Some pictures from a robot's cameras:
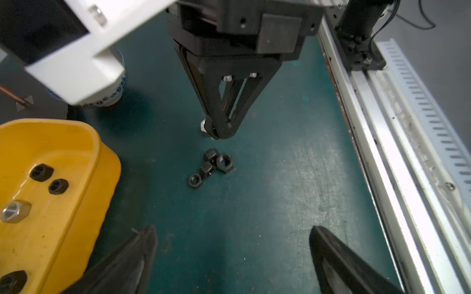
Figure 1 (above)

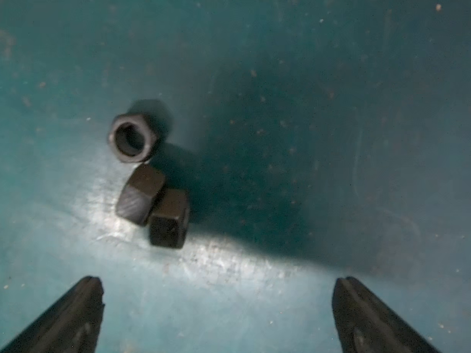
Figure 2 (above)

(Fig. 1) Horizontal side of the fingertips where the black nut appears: left
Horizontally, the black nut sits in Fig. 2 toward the left.
